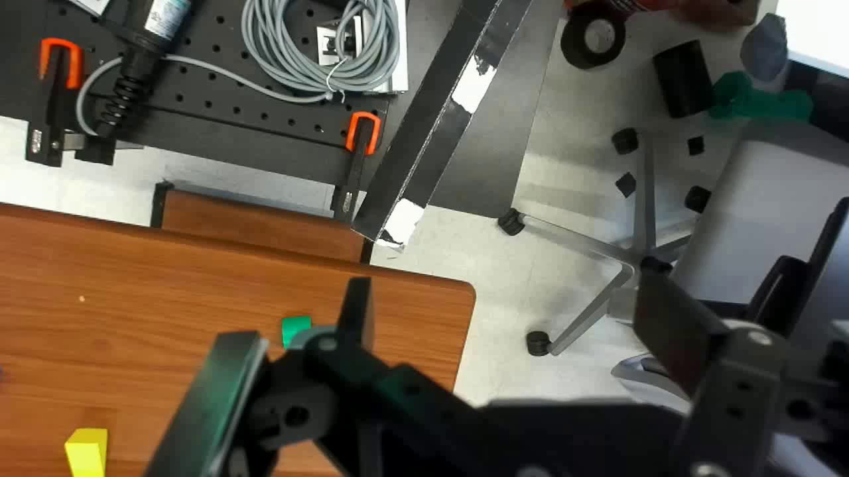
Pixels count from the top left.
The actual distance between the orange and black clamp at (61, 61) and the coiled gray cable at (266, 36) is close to 16.9 cm.
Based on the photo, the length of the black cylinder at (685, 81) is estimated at 18.3 cm.
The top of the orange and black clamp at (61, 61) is 4.6 cm above the tabletop.
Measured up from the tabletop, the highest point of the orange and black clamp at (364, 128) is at 3.2 cm.
